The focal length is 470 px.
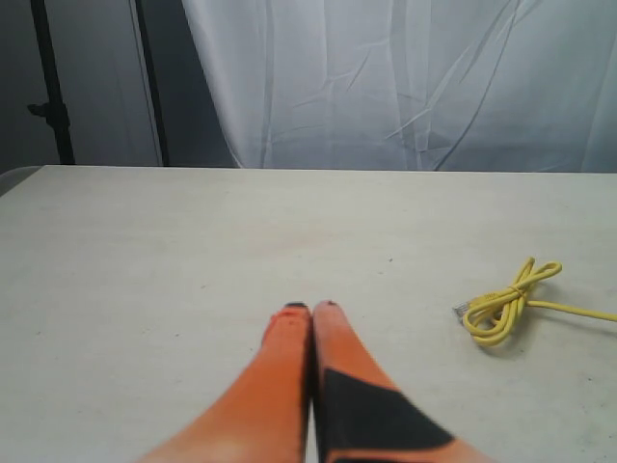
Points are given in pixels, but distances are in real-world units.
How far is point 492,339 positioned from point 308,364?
307 millimetres

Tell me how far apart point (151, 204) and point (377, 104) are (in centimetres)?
36.2

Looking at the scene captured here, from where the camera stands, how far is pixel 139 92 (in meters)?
0.95

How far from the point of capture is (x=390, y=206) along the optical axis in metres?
0.58

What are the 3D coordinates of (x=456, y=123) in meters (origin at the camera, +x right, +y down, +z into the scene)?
(0.228, -0.131, 0.727)

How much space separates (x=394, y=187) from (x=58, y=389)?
0.44m

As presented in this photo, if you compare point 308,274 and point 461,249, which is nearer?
point 308,274

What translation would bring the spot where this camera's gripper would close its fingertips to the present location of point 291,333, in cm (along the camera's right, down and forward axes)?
(-0.5, -0.7, -2.2)

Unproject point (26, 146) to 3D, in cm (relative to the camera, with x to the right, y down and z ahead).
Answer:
(-48.9, -11.2, 83.6)

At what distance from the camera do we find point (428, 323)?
1.312 ft

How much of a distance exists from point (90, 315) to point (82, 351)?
4.2cm

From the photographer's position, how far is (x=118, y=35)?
89.7 cm

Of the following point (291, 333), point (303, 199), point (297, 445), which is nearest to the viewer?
point (297, 445)

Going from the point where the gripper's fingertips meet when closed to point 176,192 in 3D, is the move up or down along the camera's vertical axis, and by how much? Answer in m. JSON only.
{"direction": "up", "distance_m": 0.055}

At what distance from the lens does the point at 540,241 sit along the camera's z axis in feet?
1.68

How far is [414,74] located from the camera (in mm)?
698

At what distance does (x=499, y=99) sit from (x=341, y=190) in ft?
0.94

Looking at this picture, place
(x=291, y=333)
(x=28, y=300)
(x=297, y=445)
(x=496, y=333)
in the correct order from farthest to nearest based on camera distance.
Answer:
(x=28, y=300)
(x=496, y=333)
(x=291, y=333)
(x=297, y=445)

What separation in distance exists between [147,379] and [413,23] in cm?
56.2

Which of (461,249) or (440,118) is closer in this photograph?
(461,249)

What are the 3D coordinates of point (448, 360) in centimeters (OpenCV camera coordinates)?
(10.8, 11.4, 36.5)

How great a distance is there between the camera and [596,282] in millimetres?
450

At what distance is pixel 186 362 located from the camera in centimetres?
36.2

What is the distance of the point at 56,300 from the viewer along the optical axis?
1.401ft

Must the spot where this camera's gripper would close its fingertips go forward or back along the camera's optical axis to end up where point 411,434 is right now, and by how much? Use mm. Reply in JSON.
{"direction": "back", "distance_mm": 54}

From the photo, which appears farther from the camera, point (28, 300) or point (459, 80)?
point (459, 80)

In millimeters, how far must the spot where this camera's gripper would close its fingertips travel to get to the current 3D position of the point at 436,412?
245
